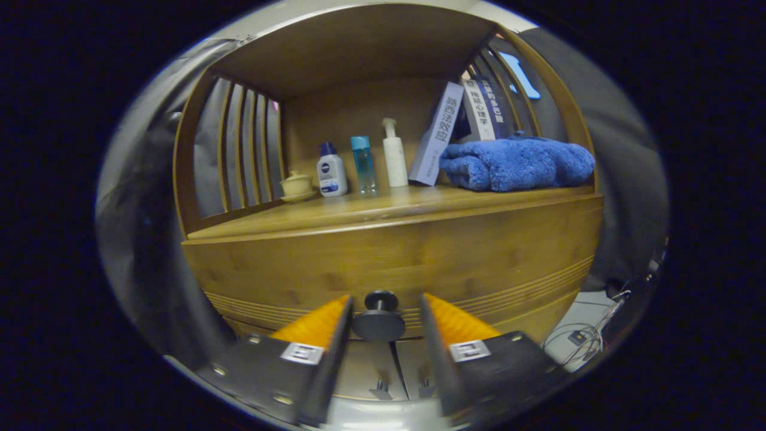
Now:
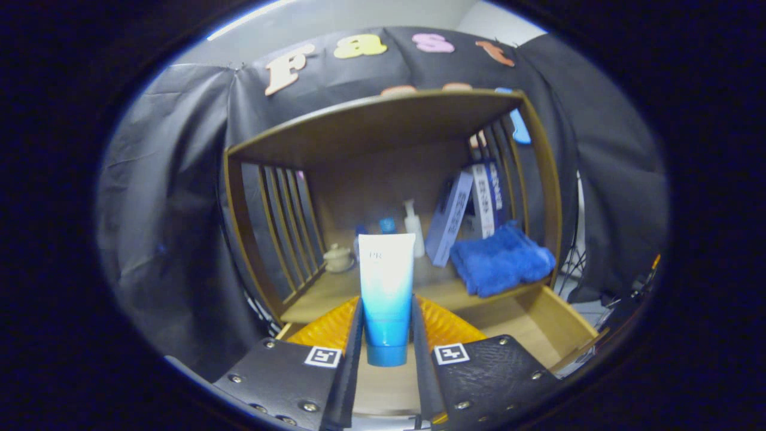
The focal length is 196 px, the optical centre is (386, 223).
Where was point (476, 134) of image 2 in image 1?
[466, 68]
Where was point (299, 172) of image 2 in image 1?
[273, 102]
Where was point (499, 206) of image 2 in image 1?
[500, 120]
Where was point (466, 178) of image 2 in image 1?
[455, 87]
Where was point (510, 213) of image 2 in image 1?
[515, 129]
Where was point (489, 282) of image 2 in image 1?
[506, 163]
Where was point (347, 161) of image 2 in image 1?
[327, 92]
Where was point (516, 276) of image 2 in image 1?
[546, 161]
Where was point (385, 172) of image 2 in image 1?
[365, 100]
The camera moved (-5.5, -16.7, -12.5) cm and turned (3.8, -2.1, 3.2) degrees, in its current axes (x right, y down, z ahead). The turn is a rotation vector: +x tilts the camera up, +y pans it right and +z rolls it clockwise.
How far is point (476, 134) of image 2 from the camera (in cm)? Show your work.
Match in image 1: (466, 68)
Lens distortion: too large to triangulate
Depth by eye ≈ 44.9 cm
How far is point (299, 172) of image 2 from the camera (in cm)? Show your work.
Match in image 1: (273, 102)
Lens distortion: too large to triangulate
Depth by eye ≈ 55.7 cm
